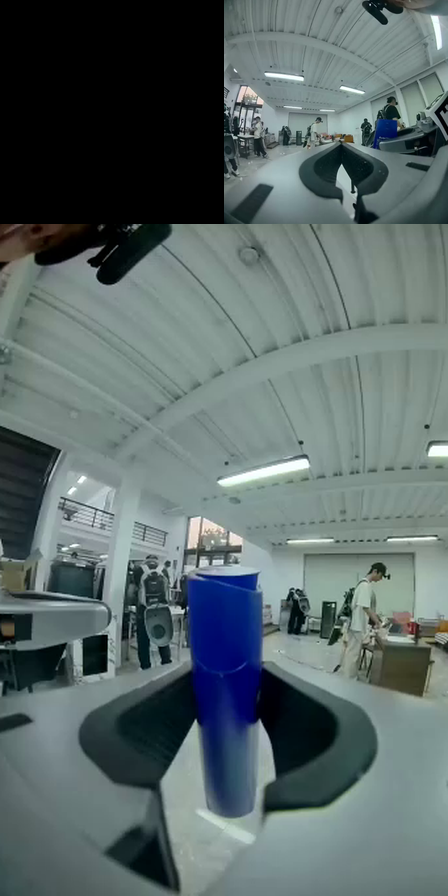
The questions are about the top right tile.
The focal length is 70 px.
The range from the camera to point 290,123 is 543 cm.
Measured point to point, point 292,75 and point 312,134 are 207 cm apart.
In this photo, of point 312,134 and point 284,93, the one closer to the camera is point 312,134.
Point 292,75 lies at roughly 180 cm from the camera.
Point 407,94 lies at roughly 233 cm from the camera.
